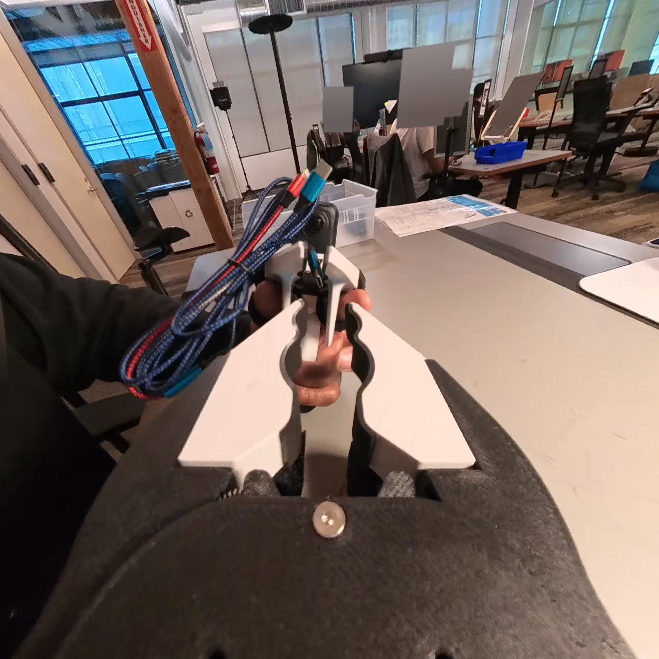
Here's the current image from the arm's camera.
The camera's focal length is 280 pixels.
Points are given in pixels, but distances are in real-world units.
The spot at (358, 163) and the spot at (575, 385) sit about 3836 millimetres from each other.
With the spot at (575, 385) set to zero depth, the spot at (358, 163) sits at 3194 millimetres.
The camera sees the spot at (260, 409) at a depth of 77 millimetres.
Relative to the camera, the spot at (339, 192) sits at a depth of 748 millimetres.
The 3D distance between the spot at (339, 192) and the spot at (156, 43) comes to 2525 millimetres.
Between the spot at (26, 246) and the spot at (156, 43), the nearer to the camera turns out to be the spot at (26, 246).
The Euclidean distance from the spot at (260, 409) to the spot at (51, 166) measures 3962 millimetres.
